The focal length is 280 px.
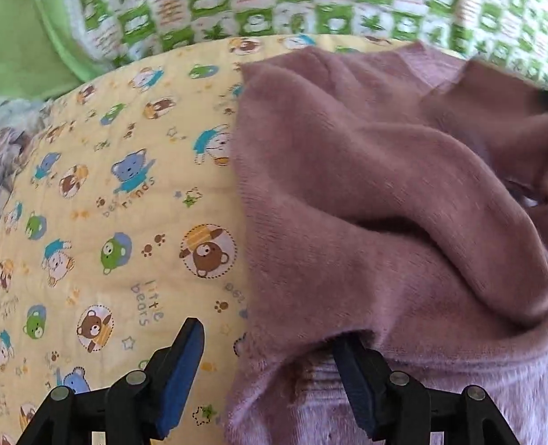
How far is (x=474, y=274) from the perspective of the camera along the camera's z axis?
97 mm

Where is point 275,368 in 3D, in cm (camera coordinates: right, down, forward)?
(0.1, 6.1, 10.4)

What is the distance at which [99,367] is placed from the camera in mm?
131

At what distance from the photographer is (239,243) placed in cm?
15.6

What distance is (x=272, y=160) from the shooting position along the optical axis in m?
0.150

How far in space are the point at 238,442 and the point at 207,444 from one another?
0.103ft

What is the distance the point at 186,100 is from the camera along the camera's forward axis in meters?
0.207

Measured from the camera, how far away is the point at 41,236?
0.569 ft

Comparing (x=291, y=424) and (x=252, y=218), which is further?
(x=252, y=218)

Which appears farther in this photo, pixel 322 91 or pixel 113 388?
pixel 322 91

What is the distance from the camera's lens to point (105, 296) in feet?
0.500

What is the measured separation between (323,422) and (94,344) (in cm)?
14.7

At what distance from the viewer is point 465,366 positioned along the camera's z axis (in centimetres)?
9.0

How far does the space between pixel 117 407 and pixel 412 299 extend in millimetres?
112

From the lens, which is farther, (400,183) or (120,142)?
(120,142)

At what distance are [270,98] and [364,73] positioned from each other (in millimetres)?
81

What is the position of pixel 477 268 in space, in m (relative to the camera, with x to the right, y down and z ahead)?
(0.091, 0.018, 0.097)

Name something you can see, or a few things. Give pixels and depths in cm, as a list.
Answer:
- yellow bear-print quilt (110, 238): 16.7 cm
- small mauve knit sweater (384, 202): 11.6 cm
